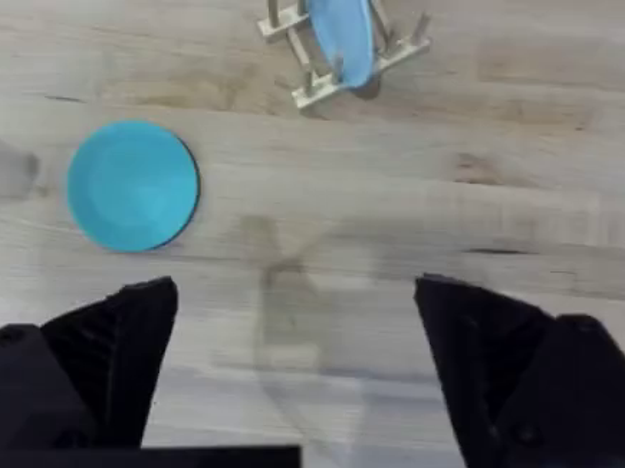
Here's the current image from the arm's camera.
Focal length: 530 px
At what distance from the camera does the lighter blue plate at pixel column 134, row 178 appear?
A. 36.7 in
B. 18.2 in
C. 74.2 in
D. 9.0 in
B. 18.2 in
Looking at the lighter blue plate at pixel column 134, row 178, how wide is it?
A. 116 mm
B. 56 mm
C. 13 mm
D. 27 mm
A. 116 mm
